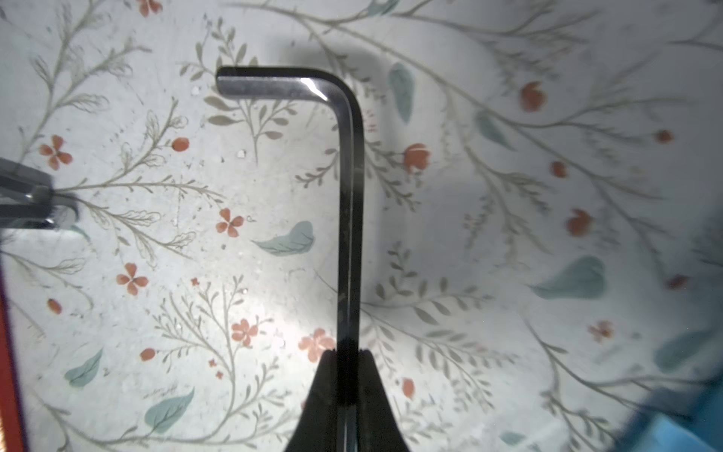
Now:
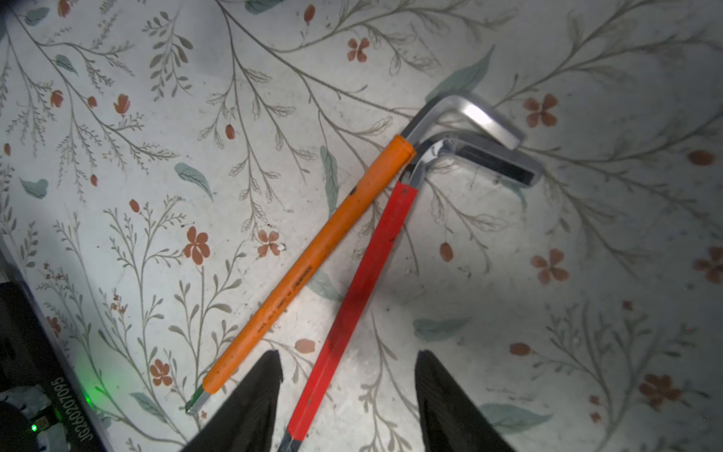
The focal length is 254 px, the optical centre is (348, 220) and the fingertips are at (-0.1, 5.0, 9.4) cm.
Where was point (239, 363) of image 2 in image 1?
out of view
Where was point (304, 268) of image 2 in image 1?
out of view
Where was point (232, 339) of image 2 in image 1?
out of view
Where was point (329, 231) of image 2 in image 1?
out of view
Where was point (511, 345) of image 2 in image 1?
[140, 354]
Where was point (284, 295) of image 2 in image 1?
out of view
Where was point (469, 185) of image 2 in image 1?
[39, 241]
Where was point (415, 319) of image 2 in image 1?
[65, 374]
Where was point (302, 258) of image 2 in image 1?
out of view
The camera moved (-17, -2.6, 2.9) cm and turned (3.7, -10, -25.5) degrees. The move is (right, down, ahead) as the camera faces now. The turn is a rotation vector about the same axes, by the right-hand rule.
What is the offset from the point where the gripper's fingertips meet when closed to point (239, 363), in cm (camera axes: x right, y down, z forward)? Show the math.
In image 1: out of view, so can't triangulate
Depth ~ 13.4 cm
Right of the camera ~ -5.8 cm
Down from the camera ~ 7.1 cm
From the fingertips = (right, down, depth) - fingertips = (-5.8, 7.1, 13.4) - (-0.1, 5.0, 9.4) = (-5.7, 2.1, 4.0) cm
Is that point where the fingertips would close? no
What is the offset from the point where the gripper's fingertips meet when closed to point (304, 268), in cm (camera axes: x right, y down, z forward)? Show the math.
In image 1: out of view, so can't triangulate
Depth ~ 12.2 cm
Right of the camera = (x - centre x) * depth / focal length = (304 - 348) * 12.2 / 254 = -2.1 cm
Down from the camera = (y - centre y) * depth / focal length = (268 - 220) * 12.2 / 254 = 2.3 cm
From the fingertips = (right, down, depth) - fingertips = (-2.1, 2.3, 12.2) - (-0.1, 5.0, 9.4) = (-2.0, -2.7, 2.8) cm
Is that point where the fingertips would close? no
